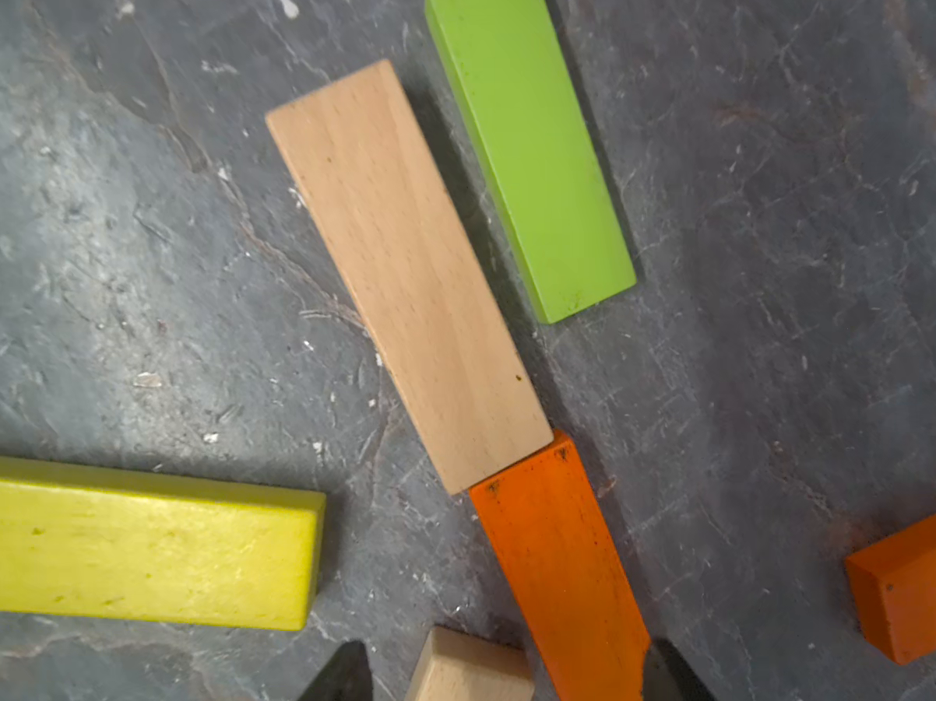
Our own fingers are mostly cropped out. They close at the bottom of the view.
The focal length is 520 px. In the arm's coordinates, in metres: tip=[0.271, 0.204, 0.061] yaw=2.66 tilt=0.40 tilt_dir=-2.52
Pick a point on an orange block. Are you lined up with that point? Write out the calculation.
Orange block: at (538, 506)
Where the gripper would land: (474, 551)
Offset right in the image ≈ 0.015 m
Offset up in the image ≈ 0.017 m
Image right, in the arm's axes = (cos(yaw), sin(yaw)) = (cos(2.66), sin(2.66)) = (-0.886, 0.463)
Image up, in the arm's axes = (-sin(yaw), cos(yaw)) = (-0.463, -0.886)
Move = offset right × image right + offset up × image up = 0.015 × (-0.886, 0.463) + 0.017 × (-0.463, -0.886) = (-0.021, -0.008) m
Goal = tip + move = (0.271, 0.204) + (-0.021, -0.008) = (0.250, 0.196) m
Distance to move = √((-0.021)² + (-0.008)²) = 0.022 m
Lined up (within 0.02 m)? 0.022 ≥ 0.02, so no
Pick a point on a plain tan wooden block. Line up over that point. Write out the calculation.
Plain tan wooden block: at (351, 142)
Where the gripper would land: (474, 551)
Offset right in the image ≈ -0.030 m
Offset up in the image ≈ 0.098 m
Image right, in the arm's axes = (cos(yaw), sin(yaw)) = (cos(2.66), sin(2.66)) = (-0.886, 0.463)
Image up, in the arm's axes = (-sin(yaw), cos(yaw)) = (-0.463, -0.886)
Move = offset right × image right + offset up × image up = -0.030 × (-0.886, 0.463) + 0.098 × (-0.463, -0.886) = (-0.019, -0.101) m
Goal = tip + move = (0.271, 0.204) + (-0.019, -0.101) = (0.252, 0.103) m
Distance to move = √((-0.019)² + (-0.101)²) = 0.103 m
Lined up to begin with (within 0.02 m)? 0.103 ≥ 0.02, so no
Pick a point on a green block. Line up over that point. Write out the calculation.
Green block: at (486, 6)
Where the gripper would land: (474, 551)
Offset right in the image ≈ 0.001 m
Offset up in the image ≈ 0.128 m
Image right, in the arm's axes = (cos(yaw), sin(yaw)) = (cos(2.66), sin(2.66)) = (-0.886, 0.463)
Image up, in the arm's axes = (-sin(yaw), cos(yaw)) = (-0.463, -0.886)
Move = offset right × image right + offset up × image up = 0.001 × (-0.886, 0.463) + 0.128 × (-0.463, -0.886) = (-0.060, -0.113) m
Goal = tip + move = (0.271, 0.204) + (-0.060, -0.113) = (0.211, 0.091) m
Distance to move = √((-0.060)² + (-0.113)²) = 0.128 m
Lined up to begin with (within 0.02 m)? 0.128 ≥ 0.02, so no
